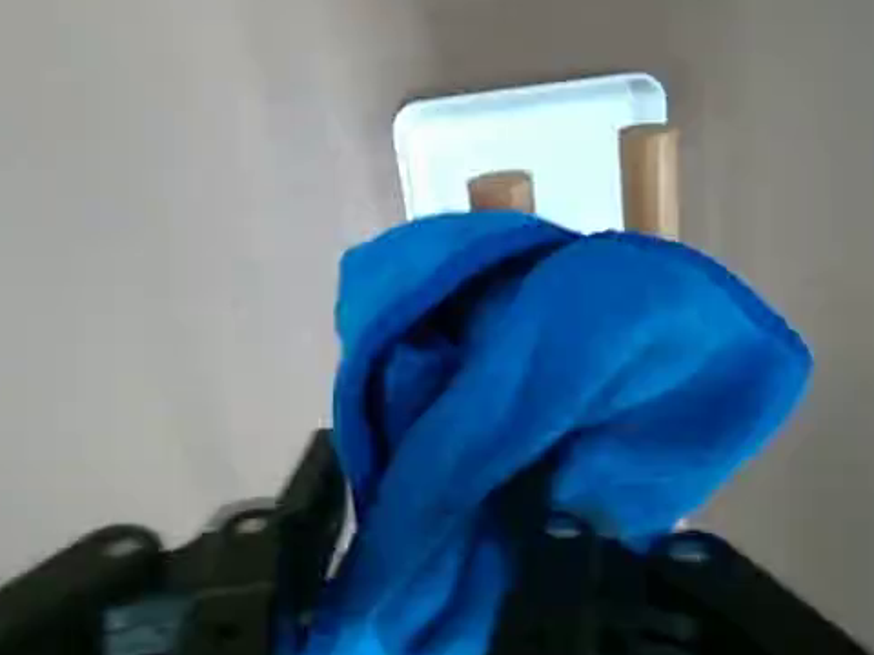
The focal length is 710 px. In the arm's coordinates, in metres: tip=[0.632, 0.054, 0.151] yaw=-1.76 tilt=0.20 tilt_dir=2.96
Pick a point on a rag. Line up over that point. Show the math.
Rag: at (547, 419)
Spot straight below the gripper: (430, 466)
Gap right in the image ≈ 0.024 m
Gap up in the image ≈ 0.025 m
Image right, in the arm's axes = (cos(yaw), sin(yaw)) = (cos(-1.76), sin(-1.76)) = (-0.188, -0.982)
Image up, in the arm's axes = (-sin(yaw), cos(yaw)) = (0.982, -0.188)
Move = gap right · image right + gap up · image up = 0.024 · (-0.188, -0.982) + 0.025 · (0.982, -0.188) = (0.020, -0.028) m
New position = tip + move = (0.632, 0.054) + (0.020, -0.028) = (0.652, 0.026) m
Length of the move = √(0.020² + (-0.028)²) = 0.034 m
Lined up to begin with (within 0.02 m)? 0.034 ≥ 0.02, so no
